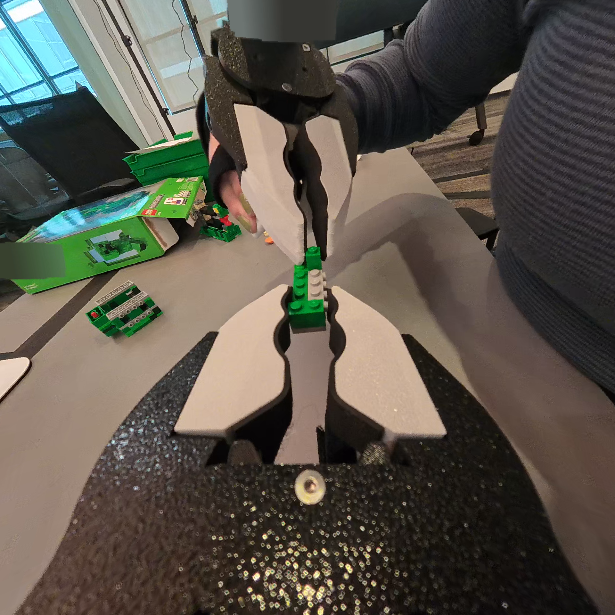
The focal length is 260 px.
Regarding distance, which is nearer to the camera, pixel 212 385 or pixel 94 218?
pixel 212 385

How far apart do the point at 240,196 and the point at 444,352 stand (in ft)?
0.638

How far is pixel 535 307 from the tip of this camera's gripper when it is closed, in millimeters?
185

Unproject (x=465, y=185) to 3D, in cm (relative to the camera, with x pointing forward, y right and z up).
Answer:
(177.1, 108.7, 83.7)

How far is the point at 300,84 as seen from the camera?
15.5 centimetres

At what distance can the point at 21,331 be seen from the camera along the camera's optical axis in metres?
0.385

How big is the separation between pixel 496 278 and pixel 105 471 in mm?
311

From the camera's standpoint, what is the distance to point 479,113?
2248 millimetres

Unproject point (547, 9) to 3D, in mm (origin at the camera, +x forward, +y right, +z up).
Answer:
(141, 131, 163)

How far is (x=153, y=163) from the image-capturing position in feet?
1.861

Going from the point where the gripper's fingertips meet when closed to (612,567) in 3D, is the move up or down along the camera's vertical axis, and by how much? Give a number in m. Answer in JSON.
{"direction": "down", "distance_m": 0.126}

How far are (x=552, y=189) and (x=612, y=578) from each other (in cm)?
18.4

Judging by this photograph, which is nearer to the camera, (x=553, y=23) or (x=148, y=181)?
(x=553, y=23)

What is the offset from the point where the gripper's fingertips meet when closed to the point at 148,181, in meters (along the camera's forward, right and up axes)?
(0.453, -0.369, 0.283)

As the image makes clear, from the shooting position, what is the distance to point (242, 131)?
137 mm

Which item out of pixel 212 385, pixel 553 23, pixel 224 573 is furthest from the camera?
pixel 553 23

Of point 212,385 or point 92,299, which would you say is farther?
point 92,299

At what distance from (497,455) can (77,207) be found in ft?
2.574

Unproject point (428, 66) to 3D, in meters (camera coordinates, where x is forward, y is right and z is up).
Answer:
(0.256, 0.120, 0.239)

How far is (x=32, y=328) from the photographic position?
387 mm

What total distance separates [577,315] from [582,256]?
0.057m

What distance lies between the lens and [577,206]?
12.8 cm

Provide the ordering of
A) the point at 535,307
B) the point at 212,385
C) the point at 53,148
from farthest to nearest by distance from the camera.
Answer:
the point at 53,148 > the point at 535,307 > the point at 212,385

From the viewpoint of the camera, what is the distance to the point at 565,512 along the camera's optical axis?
13.2 centimetres

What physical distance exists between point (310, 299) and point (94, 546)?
3.92 inches

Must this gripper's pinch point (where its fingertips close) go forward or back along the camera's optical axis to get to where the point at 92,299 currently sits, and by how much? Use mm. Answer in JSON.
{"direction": "forward", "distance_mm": 264}

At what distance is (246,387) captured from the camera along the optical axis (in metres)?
0.074
